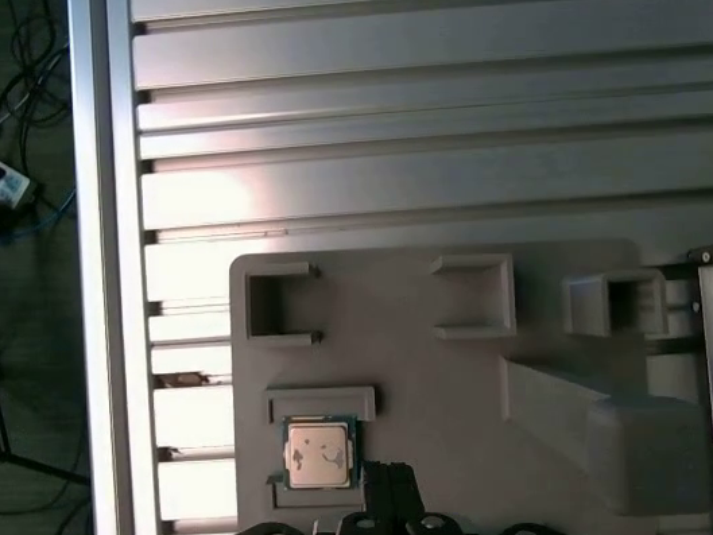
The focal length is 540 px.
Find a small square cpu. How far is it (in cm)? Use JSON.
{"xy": [318, 442], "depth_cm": 26.7}
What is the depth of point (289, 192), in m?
0.293
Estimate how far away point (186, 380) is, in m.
0.294
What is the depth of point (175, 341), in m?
0.295
